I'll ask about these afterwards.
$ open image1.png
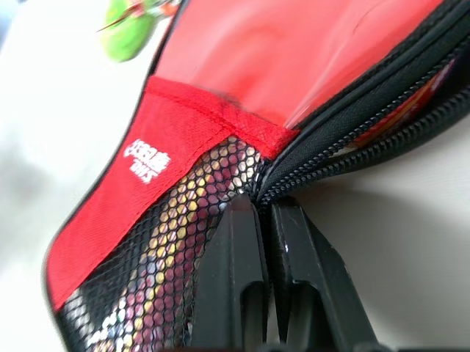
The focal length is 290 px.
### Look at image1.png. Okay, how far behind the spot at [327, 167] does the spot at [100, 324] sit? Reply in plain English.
The extra depth of the spot at [100, 324] over the spot at [327, 167] is 3.0 cm.

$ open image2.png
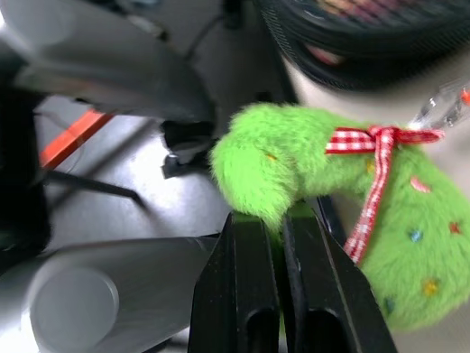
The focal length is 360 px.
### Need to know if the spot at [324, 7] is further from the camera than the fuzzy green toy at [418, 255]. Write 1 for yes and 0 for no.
1

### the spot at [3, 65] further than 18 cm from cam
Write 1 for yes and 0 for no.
1

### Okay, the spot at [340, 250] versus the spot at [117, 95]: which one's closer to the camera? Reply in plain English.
Depth-wise, of the spot at [340, 250] and the spot at [117, 95], the nearer is the spot at [340, 250].

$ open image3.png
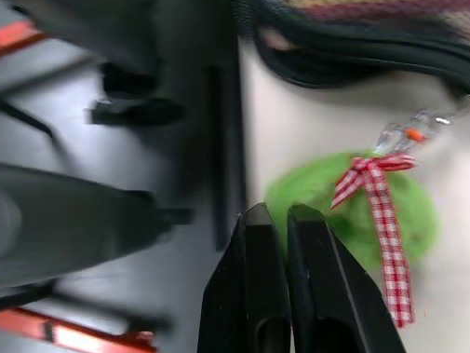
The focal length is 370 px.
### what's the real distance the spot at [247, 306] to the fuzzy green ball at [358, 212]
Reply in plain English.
distance from the spot at [247, 306] to the fuzzy green ball at [358, 212] is roughly 4.6 cm

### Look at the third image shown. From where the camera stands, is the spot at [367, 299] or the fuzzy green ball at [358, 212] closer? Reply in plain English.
Of the spot at [367, 299] and the fuzzy green ball at [358, 212], the camera is closer to the spot at [367, 299].

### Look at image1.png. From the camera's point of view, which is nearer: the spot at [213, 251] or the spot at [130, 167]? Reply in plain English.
In the comparison between the spot at [213, 251] and the spot at [130, 167], the closer to the camera is the spot at [213, 251].

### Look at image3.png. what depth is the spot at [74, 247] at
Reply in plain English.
The estimated depth of the spot at [74, 247] from the camera is 29.4 cm.

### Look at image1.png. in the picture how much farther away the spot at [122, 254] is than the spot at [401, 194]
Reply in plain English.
The spot at [122, 254] sits deeper in the scene than the spot at [401, 194], by 2.8 cm.

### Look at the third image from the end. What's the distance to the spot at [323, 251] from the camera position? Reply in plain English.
Looking through the camera, the spot at [323, 251] is about 6.8 cm away.

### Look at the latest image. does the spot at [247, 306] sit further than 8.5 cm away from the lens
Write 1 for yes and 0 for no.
0

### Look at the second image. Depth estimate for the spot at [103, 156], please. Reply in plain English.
The z-distance from the camera to the spot at [103, 156] is 93.6 cm.

